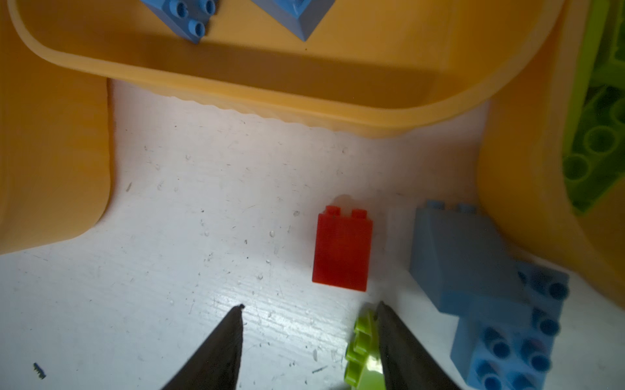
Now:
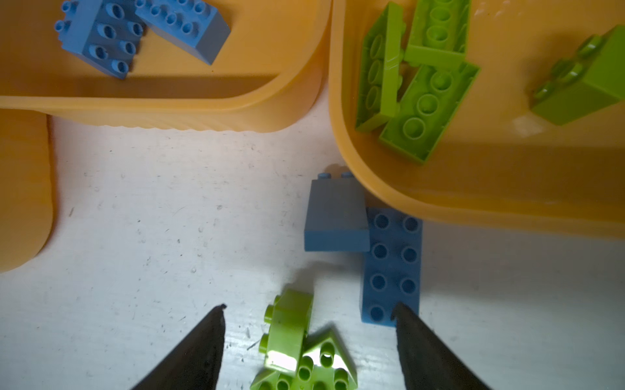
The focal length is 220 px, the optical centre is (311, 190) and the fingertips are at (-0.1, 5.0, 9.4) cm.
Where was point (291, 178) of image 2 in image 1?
[387, 195]
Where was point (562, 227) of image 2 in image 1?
out of view
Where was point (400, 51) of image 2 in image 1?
[593, 70]
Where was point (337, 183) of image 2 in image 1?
[456, 219]
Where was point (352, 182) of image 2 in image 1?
[476, 222]
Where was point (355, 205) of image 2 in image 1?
[492, 259]
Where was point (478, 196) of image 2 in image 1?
out of view
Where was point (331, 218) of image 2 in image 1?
[469, 276]
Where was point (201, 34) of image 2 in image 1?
[307, 3]
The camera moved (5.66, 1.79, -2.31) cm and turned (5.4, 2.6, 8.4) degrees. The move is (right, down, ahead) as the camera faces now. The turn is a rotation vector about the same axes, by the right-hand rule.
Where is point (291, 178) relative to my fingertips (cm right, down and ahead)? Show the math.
Match in image 1: (387, 195)
Lens distortion: small
Corrected for the turn = (387, 195) rotated by (-5.4, -2.6, -8.4) degrees = (378, 205)
Disparity in x = 378 - 291 = 87 px
Pixels from centre = 378 - 311 = 67 px
Depth = (focal length × move right - pixels from centre × move ahead) / disparity = (220 × 5.66 - 67 × (-2.31)) / 87 = (1245.2 - (-154.77)) / 87 = 1399.97 / 87 = 16.1 cm
Right of the camera = (x - centre x) × depth / focal length = (291 - 311) × 16.1 / 220 = -1.5 cm
Down from the camera = (y - centre y) × depth / focal length = (178 - 190) × 16.1 / 220 = -0.9 cm
Offset = (right, down, depth) - fingertips = (-1.5, -0.9, 16.1) - (-0.1, 5.0, 9.4) = (-1.4, -5.9, 6.7) cm
Between the fingers? no
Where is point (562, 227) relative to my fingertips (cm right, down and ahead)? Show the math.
Match in image 1: out of view, so can't triangulate
Depth by eye ≈ 7.7 cm
Right of the camera = (x - centre x) × depth / focal length = (562 - 311) × 7.7 / 220 = 8.8 cm
Down from the camera = (y - centre y) × depth / focal length = (227 - 190) × 7.7 / 220 = 1.3 cm
Offset = (right, down, depth) - fingertips = (8.8, 1.3, 7.7) - (-0.1, 5.0, 9.4) = (8.9, -3.7, -1.7) cm
Between the fingers? no
